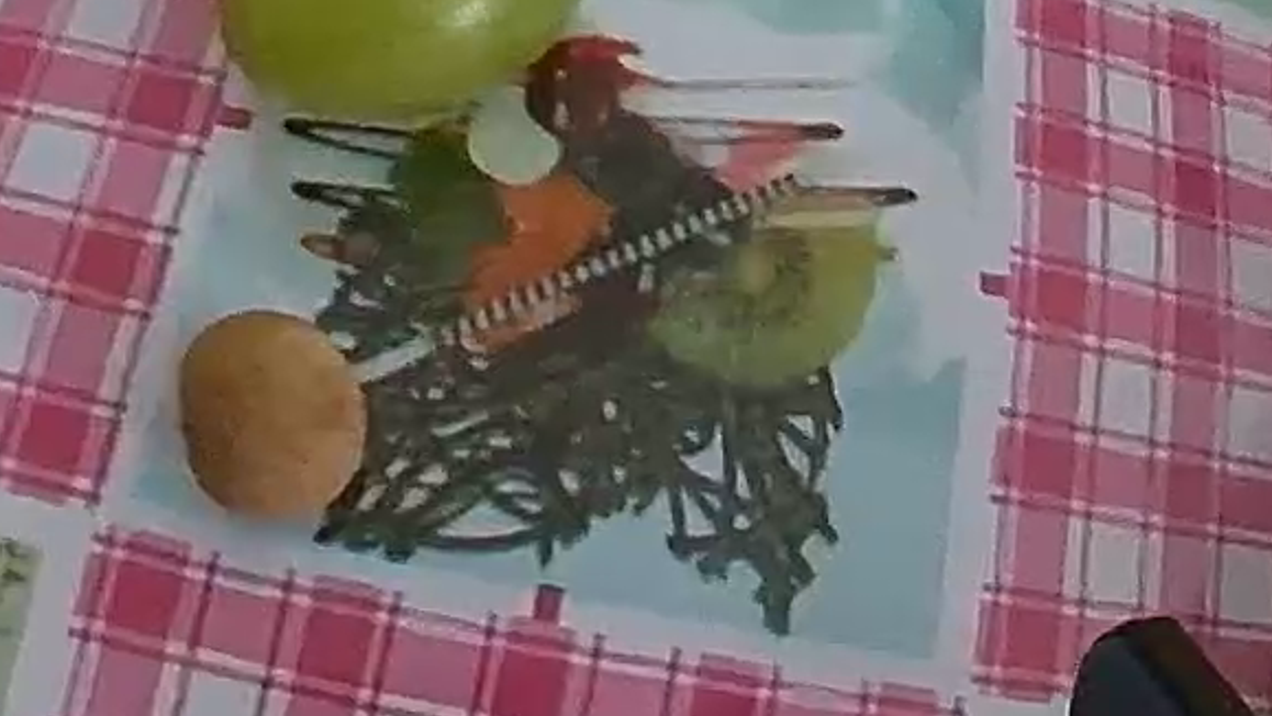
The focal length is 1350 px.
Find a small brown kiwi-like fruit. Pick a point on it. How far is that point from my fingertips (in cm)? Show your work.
Where the fingertips would meet: at (499, 574), depth ≈ 13.1 cm
Small brown kiwi-like fruit: at (275, 407), depth ≈ 16.2 cm
Forward = object depth - fingertip depth = 16.2 - 13.1 = 3.1 cm
Right of the fingertips ≈ -2.7 cm
Down from the fingertips ≈ -1.2 cm
Straight-line distance = √(forward² + right² + down²) = √(3.1² + (-2.7)² + (-1.2)²) = 4.3 cm
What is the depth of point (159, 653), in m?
0.168
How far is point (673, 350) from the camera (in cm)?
19.0
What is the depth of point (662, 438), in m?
0.186
